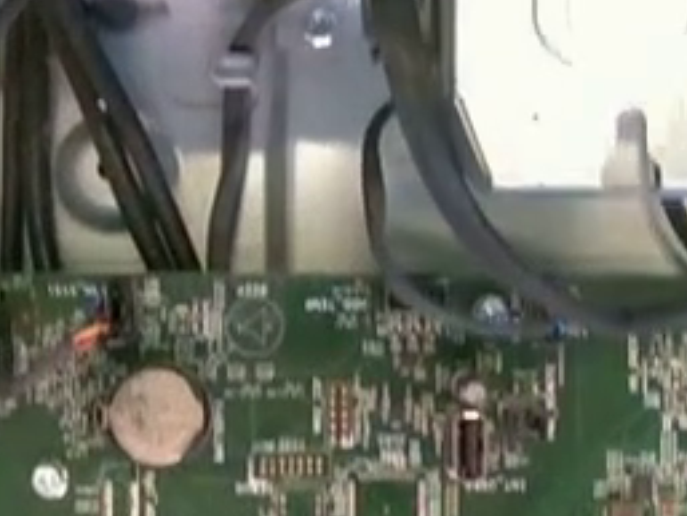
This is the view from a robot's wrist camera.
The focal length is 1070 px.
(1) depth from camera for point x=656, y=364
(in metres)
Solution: Roughly 0.227 m.
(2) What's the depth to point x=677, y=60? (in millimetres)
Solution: Roughly 147 mm.
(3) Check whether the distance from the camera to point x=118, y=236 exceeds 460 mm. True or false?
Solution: false
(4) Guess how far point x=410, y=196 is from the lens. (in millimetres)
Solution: Roughly 242 mm.
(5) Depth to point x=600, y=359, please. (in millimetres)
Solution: Close to 227 mm.
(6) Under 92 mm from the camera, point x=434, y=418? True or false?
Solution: false
